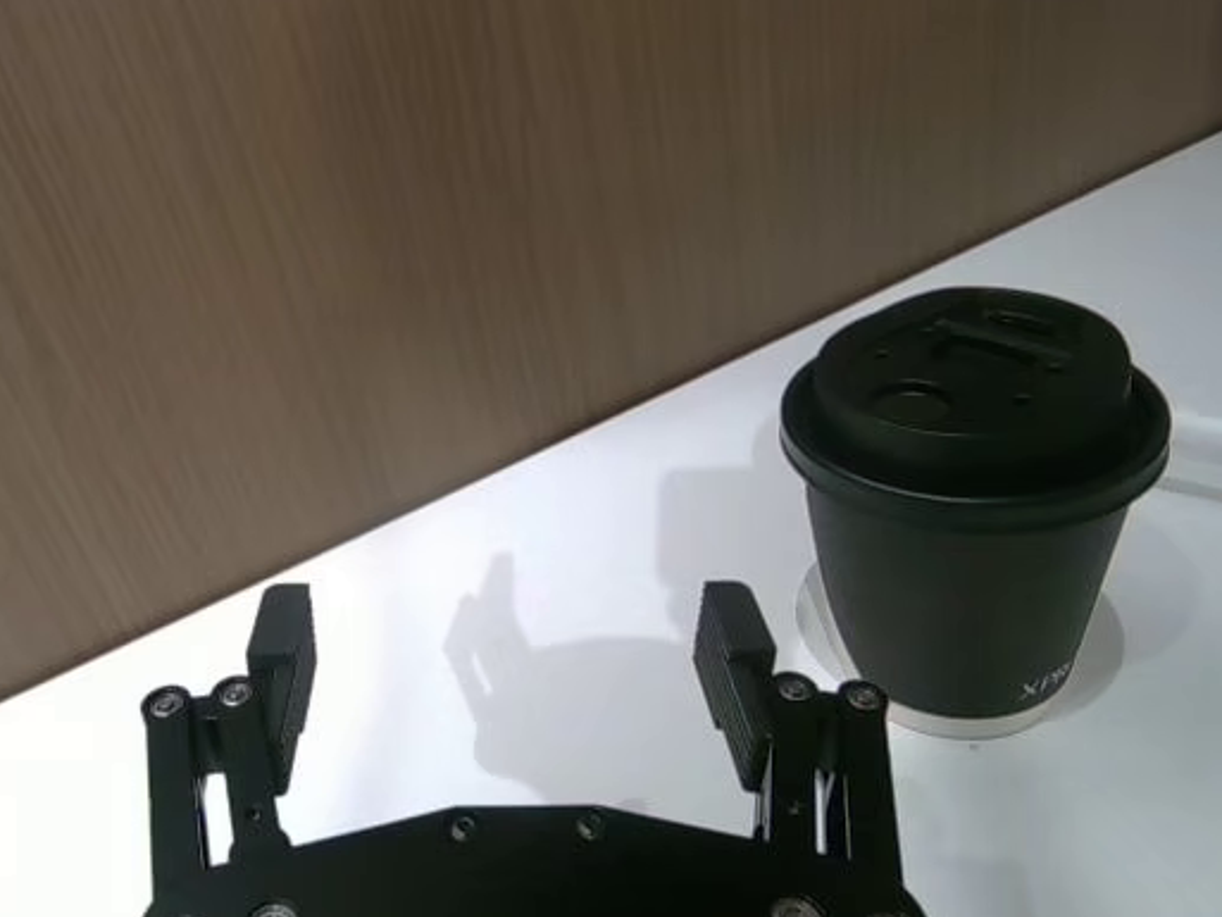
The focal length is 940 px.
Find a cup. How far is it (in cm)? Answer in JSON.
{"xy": [975, 434], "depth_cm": 20.5}
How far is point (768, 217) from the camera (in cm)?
45.7
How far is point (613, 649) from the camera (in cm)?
31.9
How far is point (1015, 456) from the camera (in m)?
0.203
